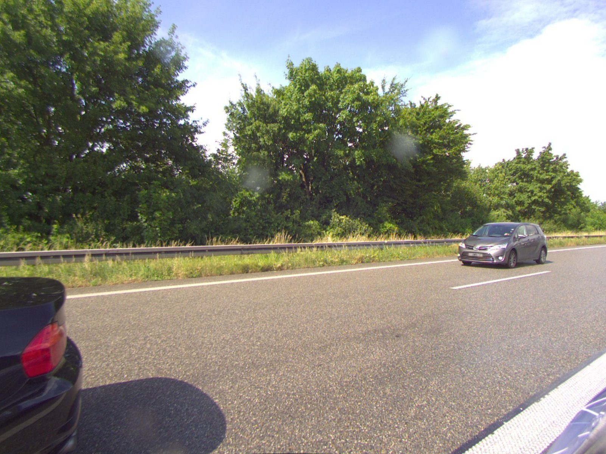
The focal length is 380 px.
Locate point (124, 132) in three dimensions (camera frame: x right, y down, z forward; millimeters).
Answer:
(-6003, -3061, 12466)

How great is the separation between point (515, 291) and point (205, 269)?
7.68m

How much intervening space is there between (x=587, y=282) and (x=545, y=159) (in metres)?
31.2

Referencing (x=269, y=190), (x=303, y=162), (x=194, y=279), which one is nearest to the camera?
(x=194, y=279)

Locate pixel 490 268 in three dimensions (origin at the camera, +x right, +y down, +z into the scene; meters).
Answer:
(6.30, 1.33, 12.89)

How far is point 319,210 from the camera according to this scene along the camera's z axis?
19376 millimetres

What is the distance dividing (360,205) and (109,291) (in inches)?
576

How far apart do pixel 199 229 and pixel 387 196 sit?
11.8 m

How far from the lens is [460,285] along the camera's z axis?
902 centimetres

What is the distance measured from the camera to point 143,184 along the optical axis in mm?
14083

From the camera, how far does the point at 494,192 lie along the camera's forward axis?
34818 mm

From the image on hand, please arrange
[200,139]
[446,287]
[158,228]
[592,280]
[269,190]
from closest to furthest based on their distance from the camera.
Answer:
[446,287]
[592,280]
[158,228]
[200,139]
[269,190]

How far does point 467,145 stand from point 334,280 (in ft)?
54.2

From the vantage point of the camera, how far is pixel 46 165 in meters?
11.5

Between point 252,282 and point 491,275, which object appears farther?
point 491,275

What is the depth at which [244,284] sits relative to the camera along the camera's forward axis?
881cm

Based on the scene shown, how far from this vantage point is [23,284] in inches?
311

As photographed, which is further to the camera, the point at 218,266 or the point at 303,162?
the point at 303,162

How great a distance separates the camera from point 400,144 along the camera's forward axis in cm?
2029

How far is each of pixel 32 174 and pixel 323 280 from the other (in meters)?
9.56

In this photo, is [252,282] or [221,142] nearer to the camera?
[252,282]

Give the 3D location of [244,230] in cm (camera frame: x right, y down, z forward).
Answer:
(-245, 13, 1559)

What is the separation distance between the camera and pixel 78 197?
12498mm
